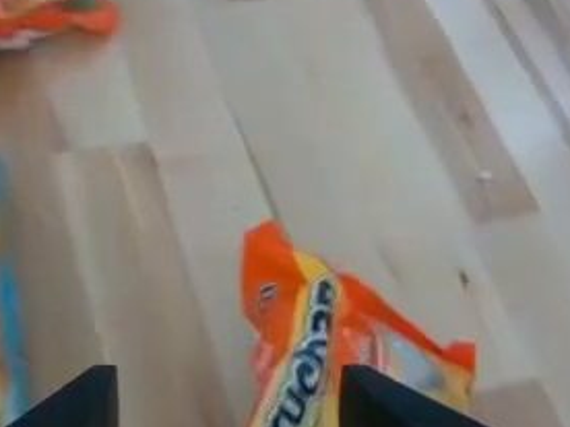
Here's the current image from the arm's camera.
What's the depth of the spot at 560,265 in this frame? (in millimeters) about 333 mm
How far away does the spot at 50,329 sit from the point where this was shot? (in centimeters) about 24.6 cm
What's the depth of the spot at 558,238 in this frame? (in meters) about 0.341 m
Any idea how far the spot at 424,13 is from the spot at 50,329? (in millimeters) about 272 mm
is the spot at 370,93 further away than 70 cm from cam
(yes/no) no
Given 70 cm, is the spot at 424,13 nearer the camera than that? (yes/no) yes
